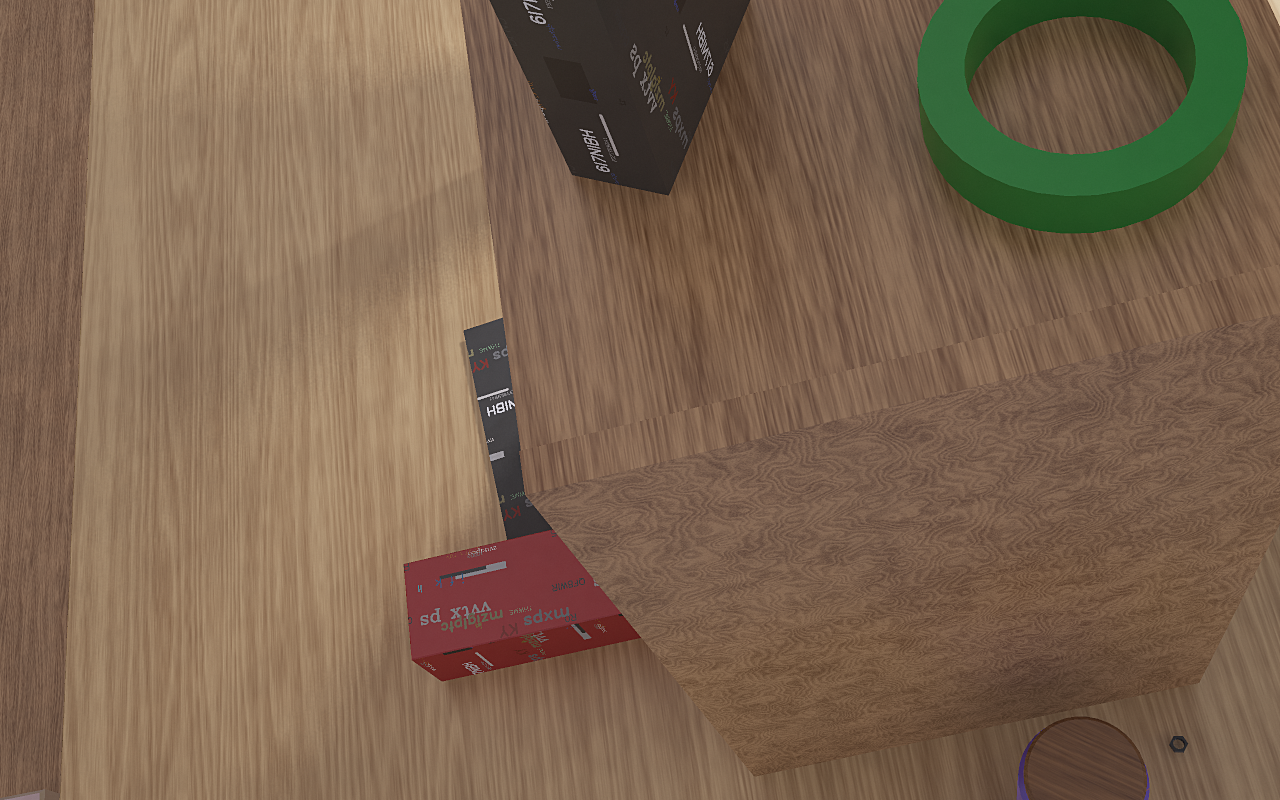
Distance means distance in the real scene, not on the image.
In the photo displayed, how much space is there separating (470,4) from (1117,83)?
0.259 meters

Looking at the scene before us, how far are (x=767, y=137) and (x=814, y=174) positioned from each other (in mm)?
25

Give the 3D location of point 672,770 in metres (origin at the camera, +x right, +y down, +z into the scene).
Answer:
(0.022, 0.251, 0.982)

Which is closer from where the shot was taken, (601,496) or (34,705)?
(601,496)

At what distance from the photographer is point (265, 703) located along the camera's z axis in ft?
3.507

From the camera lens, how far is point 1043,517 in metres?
0.604

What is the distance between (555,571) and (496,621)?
52 millimetres

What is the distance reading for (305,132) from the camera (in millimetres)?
1290

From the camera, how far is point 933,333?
19.35 inches

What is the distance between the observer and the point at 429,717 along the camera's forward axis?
103.6 cm

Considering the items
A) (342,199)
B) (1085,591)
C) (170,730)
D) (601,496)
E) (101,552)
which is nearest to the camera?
(601,496)

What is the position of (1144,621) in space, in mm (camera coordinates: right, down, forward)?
(270, 119, 776)

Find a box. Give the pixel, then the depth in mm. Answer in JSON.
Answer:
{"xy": [506, 607], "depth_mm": 991}

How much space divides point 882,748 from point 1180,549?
1.100 feet

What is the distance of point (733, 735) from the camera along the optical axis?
856 millimetres

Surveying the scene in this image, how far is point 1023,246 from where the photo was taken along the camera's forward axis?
49.8 cm

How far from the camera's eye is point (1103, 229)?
0.493 meters
